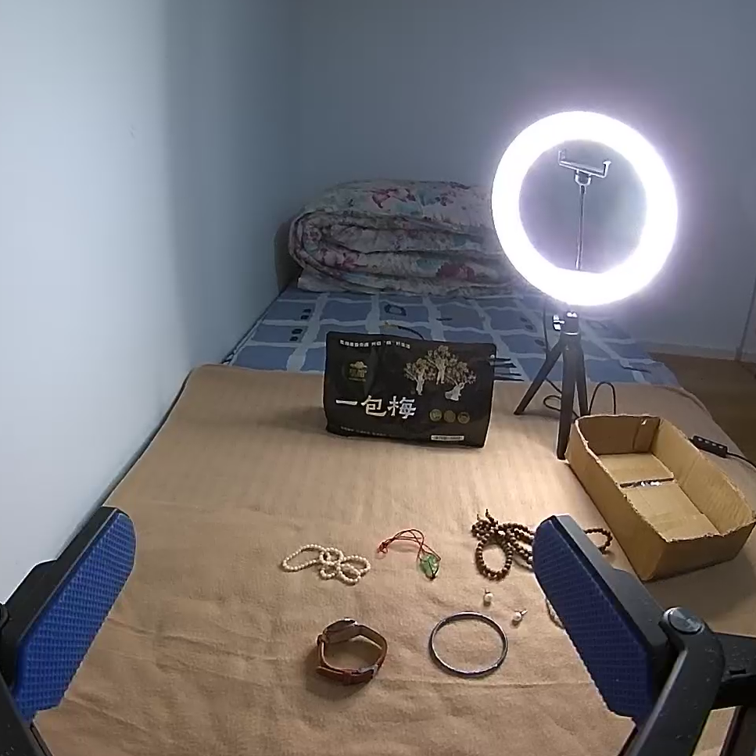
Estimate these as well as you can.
Input: What is the camera-frame offset (left/right, up/down, forward/back) of the black snack bag @ (389, 387) relative to the watch @ (342, 630)? Measure in centimetres. Round it.
Output: right: 7, up: 20, forward: 29
Input: From what you can see, is the black snack bag @ (389, 387) narrow enough to fit between fingers opened to 30 centimeters? Return a boolean.
Output: True
